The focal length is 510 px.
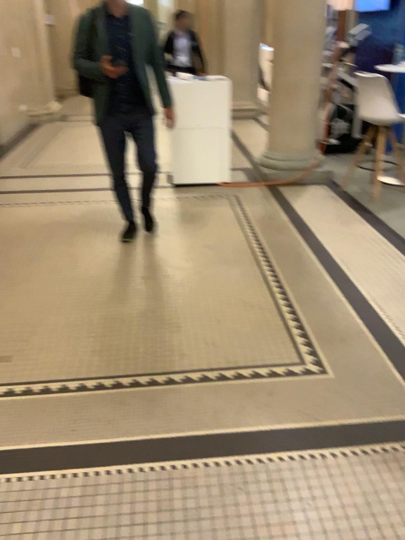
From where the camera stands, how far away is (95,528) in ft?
5.43

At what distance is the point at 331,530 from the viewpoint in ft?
5.36

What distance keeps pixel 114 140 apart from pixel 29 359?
1.86 m

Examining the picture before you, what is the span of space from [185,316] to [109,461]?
1.09 m

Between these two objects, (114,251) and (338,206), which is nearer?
(114,251)

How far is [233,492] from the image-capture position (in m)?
1.77

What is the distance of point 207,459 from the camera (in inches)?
75.2

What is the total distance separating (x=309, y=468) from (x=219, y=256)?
194 centimetres

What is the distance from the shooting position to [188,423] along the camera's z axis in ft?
6.82

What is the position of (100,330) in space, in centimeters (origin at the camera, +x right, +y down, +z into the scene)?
(-55, 33, 274)

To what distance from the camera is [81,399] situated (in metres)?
2.23

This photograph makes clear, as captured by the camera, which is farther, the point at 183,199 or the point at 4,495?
the point at 183,199

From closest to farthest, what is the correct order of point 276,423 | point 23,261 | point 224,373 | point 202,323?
point 276,423 < point 224,373 < point 202,323 < point 23,261

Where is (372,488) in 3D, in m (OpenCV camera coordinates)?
(0.59, 0.76, 1.78)

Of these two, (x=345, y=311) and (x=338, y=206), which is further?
(x=338, y=206)

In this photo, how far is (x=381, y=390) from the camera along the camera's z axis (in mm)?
2248

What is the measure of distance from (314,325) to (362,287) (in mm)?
584

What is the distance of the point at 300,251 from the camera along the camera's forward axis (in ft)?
12.0

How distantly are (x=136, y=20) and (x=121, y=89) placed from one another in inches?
18.2

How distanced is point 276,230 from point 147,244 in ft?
3.41

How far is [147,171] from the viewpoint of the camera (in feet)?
12.4

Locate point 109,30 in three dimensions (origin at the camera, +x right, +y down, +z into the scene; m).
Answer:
(-0.62, -1.59, 3.39)

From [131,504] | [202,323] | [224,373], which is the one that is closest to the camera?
[131,504]
